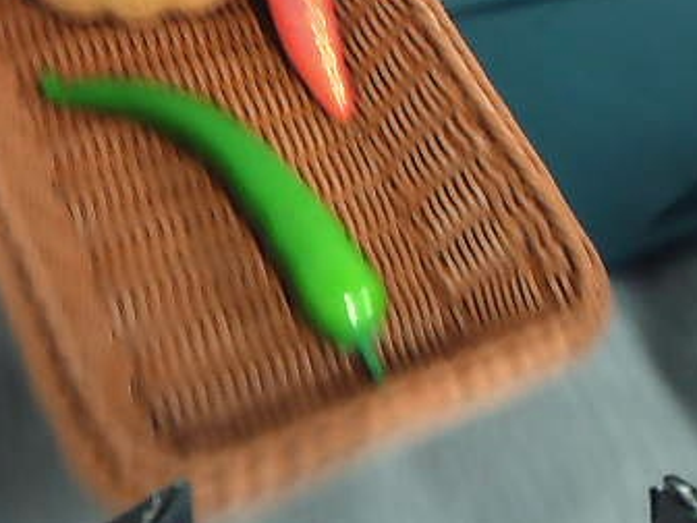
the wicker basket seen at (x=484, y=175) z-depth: 369 mm
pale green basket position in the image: not in the image
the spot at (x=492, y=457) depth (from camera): 363 mm
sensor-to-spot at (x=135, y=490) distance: 268 mm
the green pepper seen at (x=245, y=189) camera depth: 362 mm
